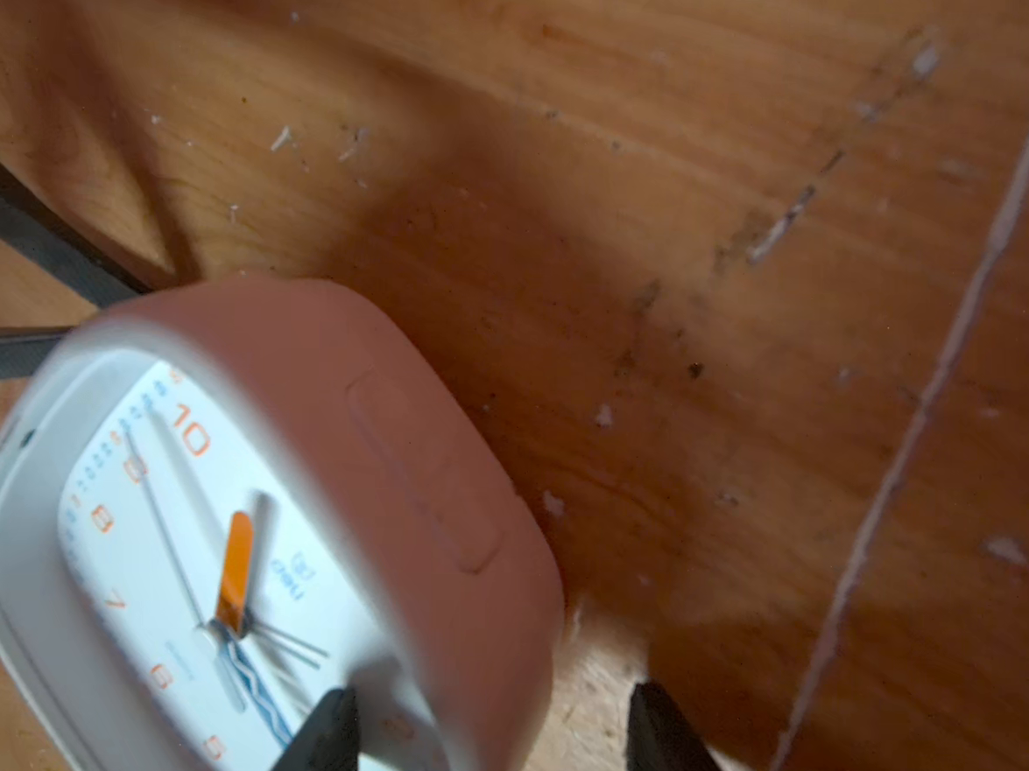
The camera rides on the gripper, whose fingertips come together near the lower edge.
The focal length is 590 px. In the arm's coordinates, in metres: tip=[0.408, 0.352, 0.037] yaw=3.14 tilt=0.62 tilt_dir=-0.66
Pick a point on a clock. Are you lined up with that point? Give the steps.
Clock: pixel (249, 530)
Where the gripper would land if lowered straight down: (501, 720)
Error right in the image ≈ -0.047 m
Error up in the image ≈ 0.025 m
Image right, in the arm's axes = (cos(yaw), sin(yaw)) = (cos(3.14), sin(3.14)) = (-1.000, 0.002)
Image up, in the arm's axes = (-sin(yaw), cos(yaw)) = (-0.002, -1.000)
Move = error right · image right + error up · image up = -0.047 · (-1.000, 0.002) + 0.025 · (-0.002, -1.000) = (0.047, -0.025) m
Goal = tip + move = (0.408, 0.352) + (0.047, -0.025) = (0.455, 0.327) m
Distance to move = √(0.047² + (-0.025)²) = 0.053 m
Lined up (within 0.02 m)? 0.053 ≥ 0.02, so no
